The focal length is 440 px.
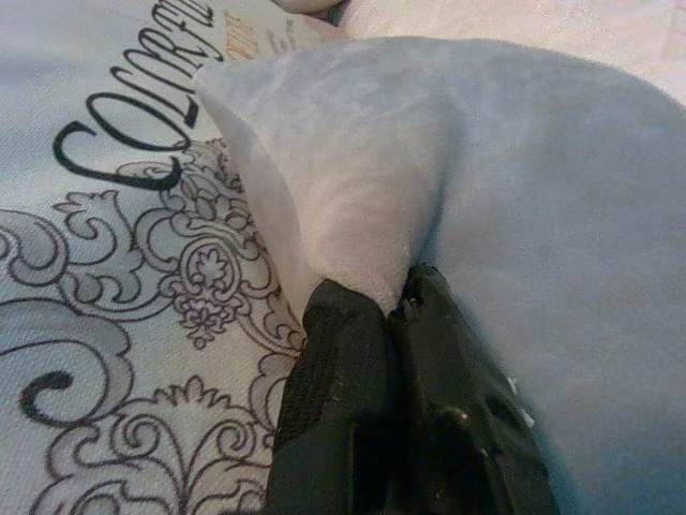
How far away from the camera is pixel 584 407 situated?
78 mm

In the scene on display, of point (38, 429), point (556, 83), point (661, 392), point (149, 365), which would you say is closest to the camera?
point (661, 392)

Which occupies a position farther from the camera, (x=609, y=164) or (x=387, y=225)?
(x=609, y=164)

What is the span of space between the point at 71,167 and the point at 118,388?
9.9cm

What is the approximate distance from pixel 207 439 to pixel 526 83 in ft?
0.504

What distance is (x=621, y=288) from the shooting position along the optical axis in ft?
0.319

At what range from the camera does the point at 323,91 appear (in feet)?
0.539

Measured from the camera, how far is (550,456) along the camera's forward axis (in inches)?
2.87

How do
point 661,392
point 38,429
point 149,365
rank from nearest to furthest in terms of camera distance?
point 661,392
point 38,429
point 149,365

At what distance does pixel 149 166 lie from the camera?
0.190 meters

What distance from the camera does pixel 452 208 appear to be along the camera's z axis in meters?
0.115

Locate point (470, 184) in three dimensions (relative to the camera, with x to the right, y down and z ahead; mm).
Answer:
(34, -20, 119)

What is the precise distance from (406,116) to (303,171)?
36mm

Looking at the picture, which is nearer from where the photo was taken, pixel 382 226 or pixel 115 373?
pixel 382 226

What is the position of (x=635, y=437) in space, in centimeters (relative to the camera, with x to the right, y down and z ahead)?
(4.9, 3.0, 7.5)

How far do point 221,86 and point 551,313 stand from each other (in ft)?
0.513

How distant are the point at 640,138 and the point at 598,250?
56mm

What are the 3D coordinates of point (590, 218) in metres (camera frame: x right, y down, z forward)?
(0.064, -0.011, 0.114)

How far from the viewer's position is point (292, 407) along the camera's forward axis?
0.202 feet

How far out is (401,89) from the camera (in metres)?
0.153

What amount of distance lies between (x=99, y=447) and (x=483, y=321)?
3.77 inches

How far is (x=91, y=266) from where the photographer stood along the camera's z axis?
0.136 m

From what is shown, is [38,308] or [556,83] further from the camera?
[556,83]
